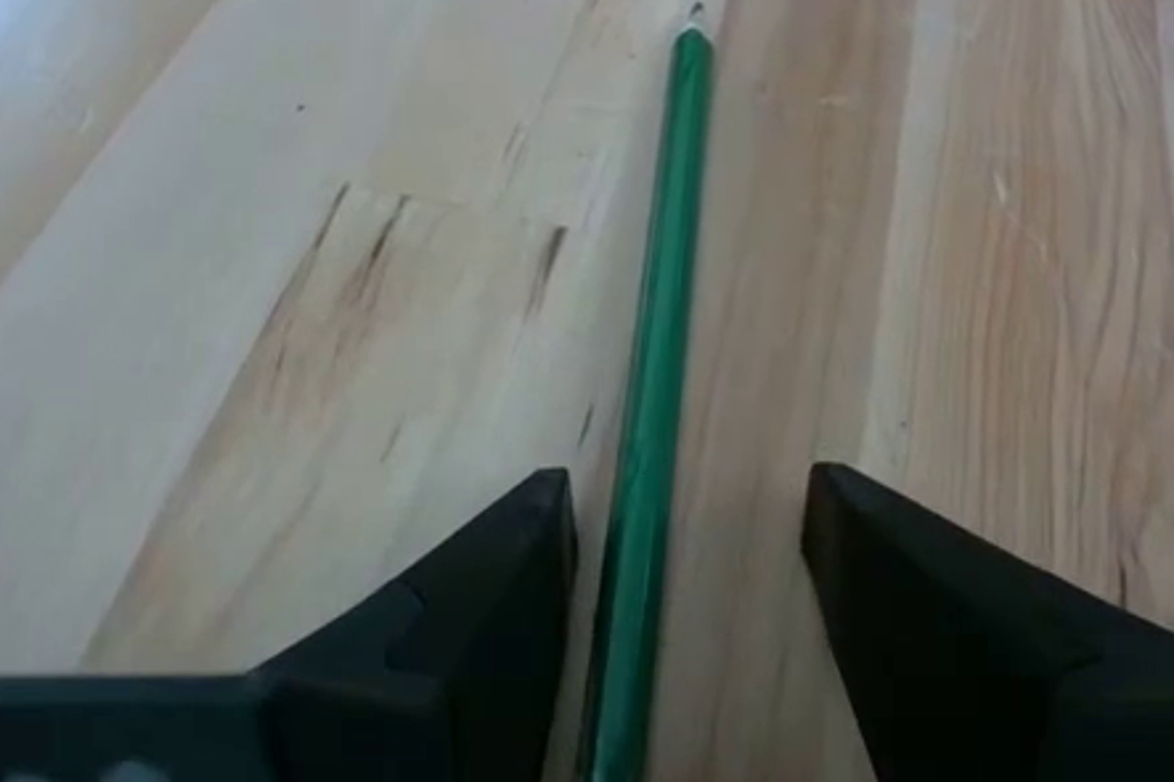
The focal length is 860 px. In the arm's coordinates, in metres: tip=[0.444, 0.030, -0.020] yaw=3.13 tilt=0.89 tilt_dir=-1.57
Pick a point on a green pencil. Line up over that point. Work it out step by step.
Green pencil: pixel (653, 375)
Where the gripper would land: (684, 504)
Offset right in the picture ~ -0.003 m
Offset up in the picture ~ 0.013 m
Picture right, in the arm's axes = (cos(yaw), sin(yaw)) = (cos(3.13), sin(3.13)) = (-1.000, 0.012)
Picture up, in the arm's axes = (-sin(yaw), cos(yaw)) = (-0.012, -1.000)
Move = offset right * picture right + offset up * picture up = -0.003 * (-1.000, 0.012) + 0.013 * (-0.012, -1.000) = (0.003, -0.013) m
Goal = tip + move = (0.444, 0.030) + (0.003, -0.013) = (0.447, 0.017) m
Length of the move = sqrt(0.003**2 + (-0.013)**2) = 0.013 m
Lined up before the move (within 0.02 m)? 0.013 < 0.02, so yes
